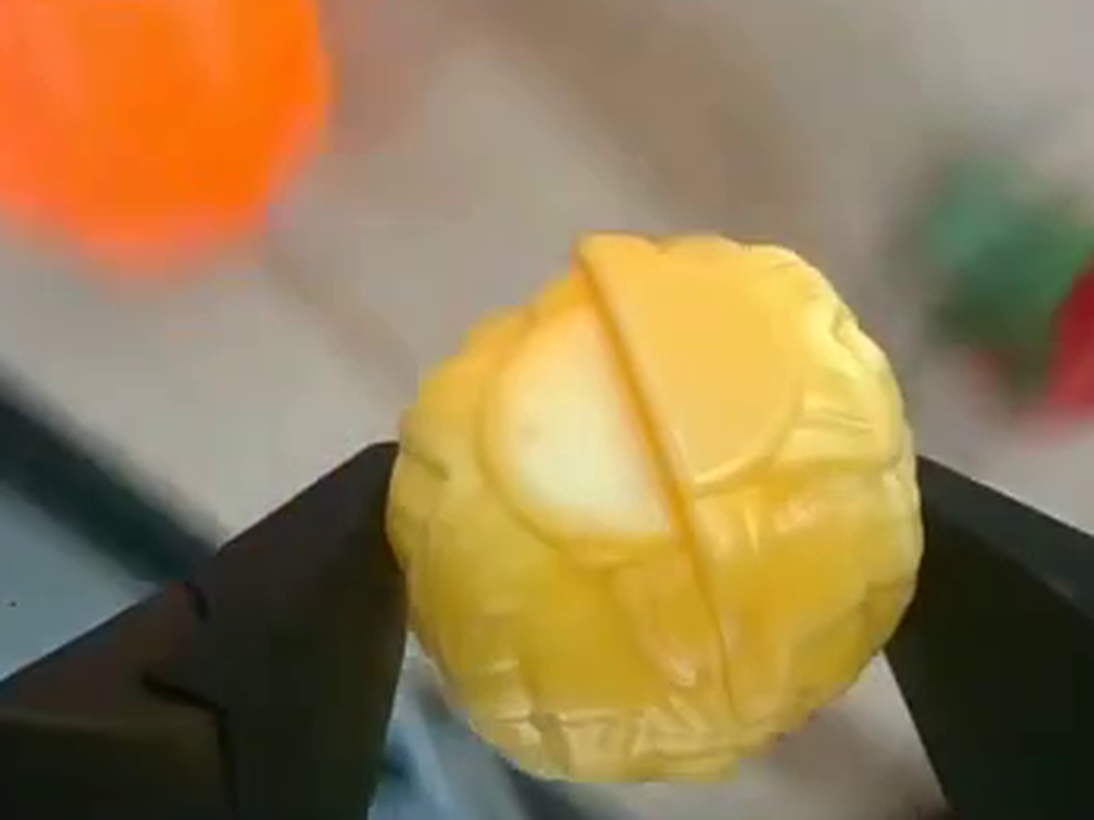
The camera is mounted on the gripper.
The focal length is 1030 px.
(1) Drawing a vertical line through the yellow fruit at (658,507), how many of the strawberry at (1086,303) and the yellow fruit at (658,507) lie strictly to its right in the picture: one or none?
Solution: one
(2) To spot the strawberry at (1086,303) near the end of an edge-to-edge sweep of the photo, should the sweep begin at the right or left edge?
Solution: left
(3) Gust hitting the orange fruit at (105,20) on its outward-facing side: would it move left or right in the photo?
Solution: right
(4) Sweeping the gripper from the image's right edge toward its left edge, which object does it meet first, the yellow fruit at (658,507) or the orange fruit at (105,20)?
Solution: the yellow fruit
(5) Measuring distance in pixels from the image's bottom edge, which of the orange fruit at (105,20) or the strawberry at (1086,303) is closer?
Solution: the strawberry
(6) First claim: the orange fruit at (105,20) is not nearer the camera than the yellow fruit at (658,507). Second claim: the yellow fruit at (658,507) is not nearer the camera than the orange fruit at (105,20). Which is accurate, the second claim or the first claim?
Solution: the first claim
